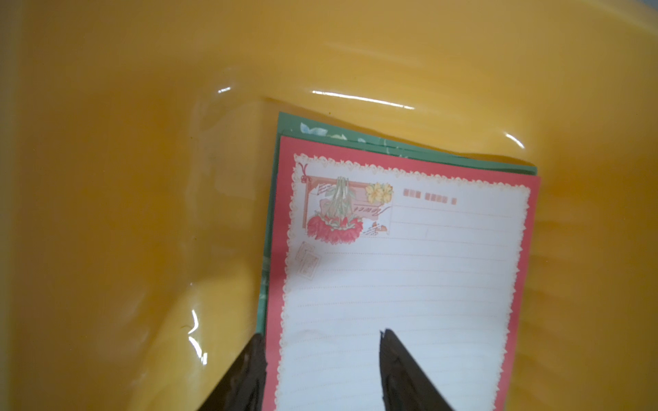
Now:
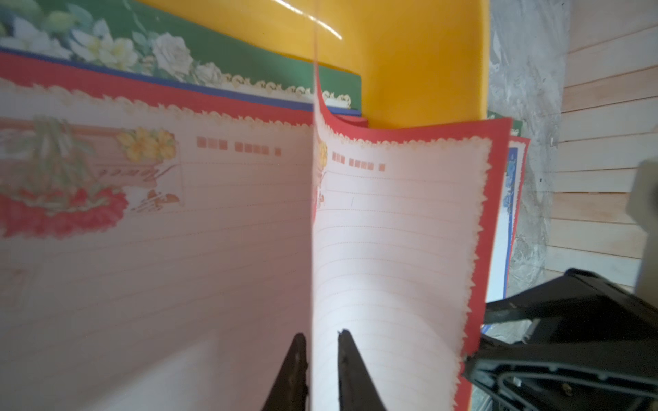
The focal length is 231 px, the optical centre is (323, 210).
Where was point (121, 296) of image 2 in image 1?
[349, 284]
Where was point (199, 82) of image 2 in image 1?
[412, 154]
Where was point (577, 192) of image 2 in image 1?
out of view
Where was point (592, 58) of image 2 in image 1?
out of view
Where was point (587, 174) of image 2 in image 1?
out of view
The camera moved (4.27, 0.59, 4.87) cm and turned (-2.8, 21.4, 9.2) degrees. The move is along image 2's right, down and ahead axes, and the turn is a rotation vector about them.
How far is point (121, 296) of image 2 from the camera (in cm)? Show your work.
In image 1: (349, 284)
Lens distortion: small
Corrected for the turn = (349, 284) rotated by (2.8, -21.4, -9.2) degrees = (273, 275)
Parallax in x = 273 - 121 = 152 px
Pixels from centre = 273 - 323 = -50 px
Depth = (focal length * move right - pixels from centre * move ahead) / parallax = (231 * 4.27 - (-50) * 4.87) / 152 = (986.37 - (-243.5)) / 152 = 1229.87 / 152 = 8.1 cm
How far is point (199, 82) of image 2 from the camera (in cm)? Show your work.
In image 1: (412, 154)
Lens distortion: small, but non-square pixels can throw off triangulation
Depth by eye ~ 9.1 cm
